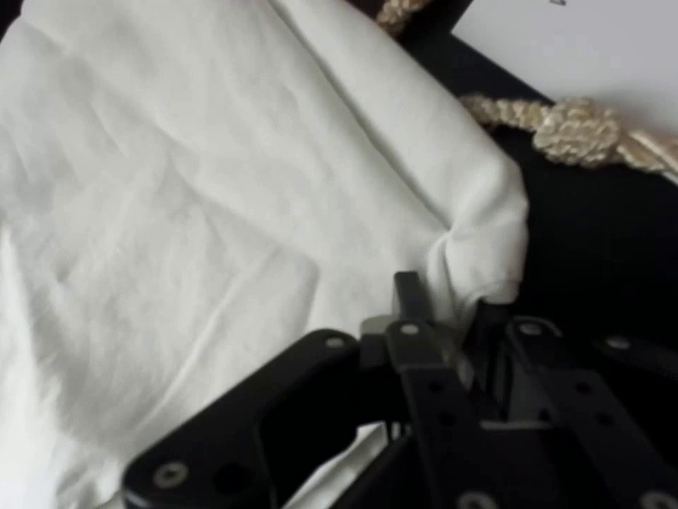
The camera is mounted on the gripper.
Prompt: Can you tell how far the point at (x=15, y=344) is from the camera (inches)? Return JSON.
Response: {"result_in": 8.1}

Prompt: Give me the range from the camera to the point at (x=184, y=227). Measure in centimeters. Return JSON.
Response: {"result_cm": 19.2}

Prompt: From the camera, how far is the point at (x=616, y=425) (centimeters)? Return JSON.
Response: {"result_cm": 8.7}

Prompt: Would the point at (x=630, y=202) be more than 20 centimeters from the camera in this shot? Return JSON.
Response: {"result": false}

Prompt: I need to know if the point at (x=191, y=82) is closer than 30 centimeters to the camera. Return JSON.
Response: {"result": true}

